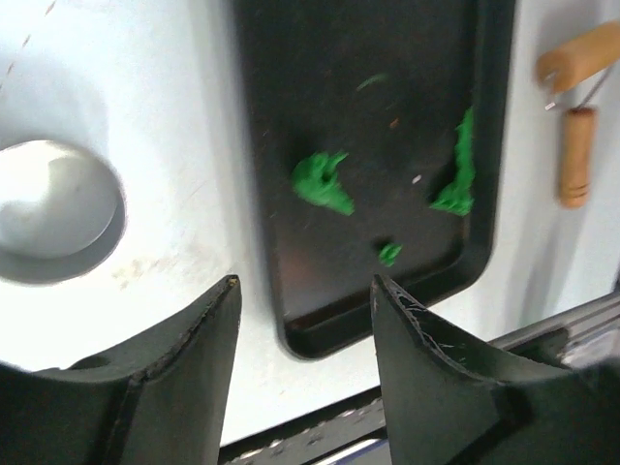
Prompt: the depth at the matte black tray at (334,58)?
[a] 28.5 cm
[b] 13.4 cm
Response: [a] 28.5 cm

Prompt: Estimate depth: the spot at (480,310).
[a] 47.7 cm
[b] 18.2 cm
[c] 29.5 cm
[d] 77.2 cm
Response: [a] 47.7 cm

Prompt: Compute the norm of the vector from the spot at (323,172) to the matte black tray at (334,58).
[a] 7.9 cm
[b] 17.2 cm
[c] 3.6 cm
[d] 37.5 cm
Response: [a] 7.9 cm

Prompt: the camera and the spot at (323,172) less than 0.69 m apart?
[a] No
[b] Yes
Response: [b] Yes

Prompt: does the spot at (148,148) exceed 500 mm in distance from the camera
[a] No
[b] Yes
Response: [a] No

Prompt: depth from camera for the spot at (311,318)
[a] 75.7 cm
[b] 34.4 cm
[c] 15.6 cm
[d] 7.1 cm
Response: [b] 34.4 cm

